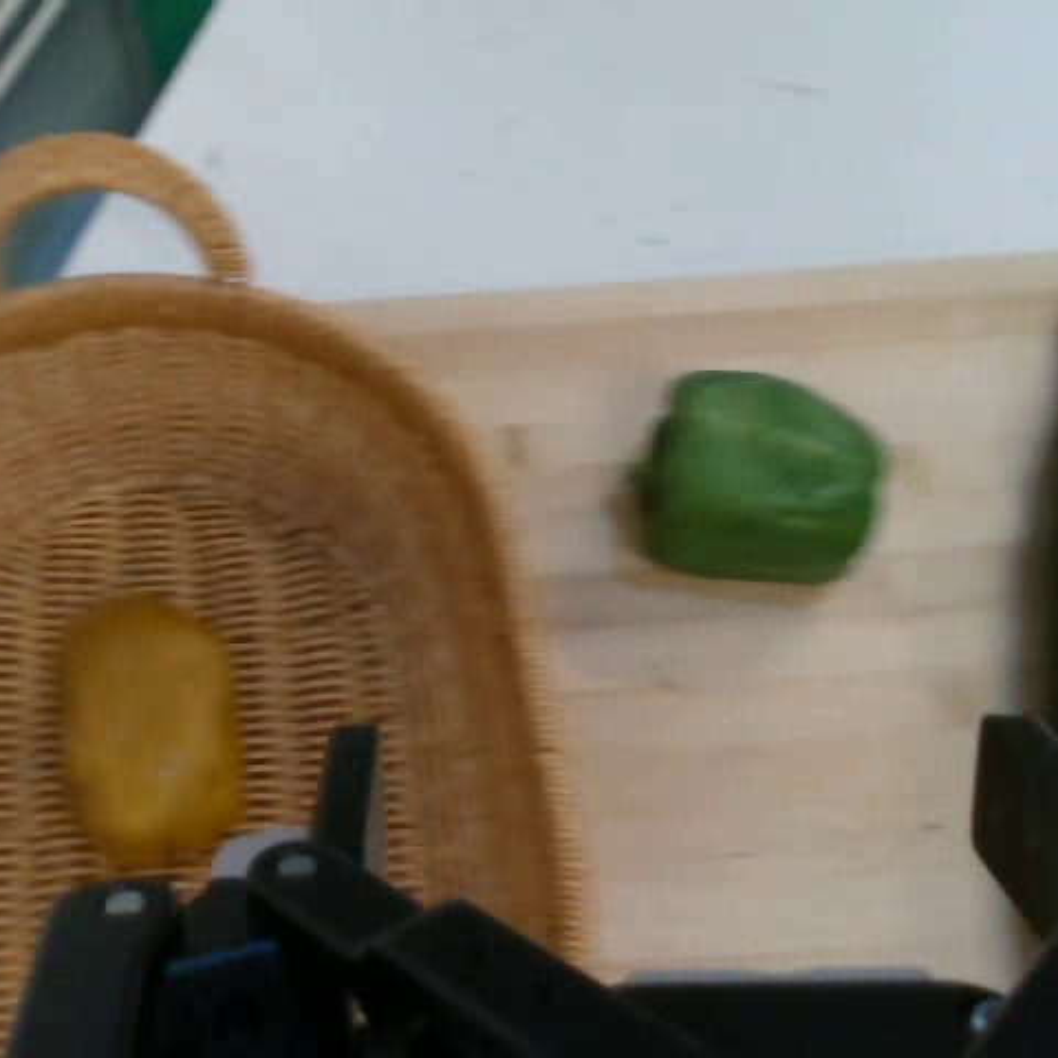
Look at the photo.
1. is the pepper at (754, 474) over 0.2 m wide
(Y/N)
N.
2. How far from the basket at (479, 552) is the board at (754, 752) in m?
0.126 m.
